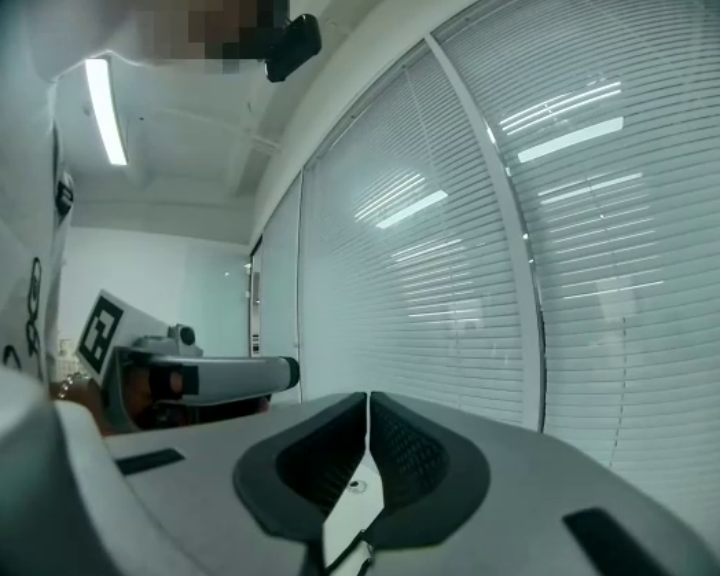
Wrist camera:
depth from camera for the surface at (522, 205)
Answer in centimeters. Approximately 35.2 centimeters.
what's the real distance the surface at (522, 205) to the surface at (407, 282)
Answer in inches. Approximately 14.3 inches.
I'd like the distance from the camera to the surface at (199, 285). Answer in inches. Approximately 103.6 inches.
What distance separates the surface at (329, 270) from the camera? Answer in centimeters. Approximately 98.0 centimeters.
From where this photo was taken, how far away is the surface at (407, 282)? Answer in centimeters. Approximately 60.6 centimeters.
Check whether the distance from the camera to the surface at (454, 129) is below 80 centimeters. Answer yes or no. Yes.
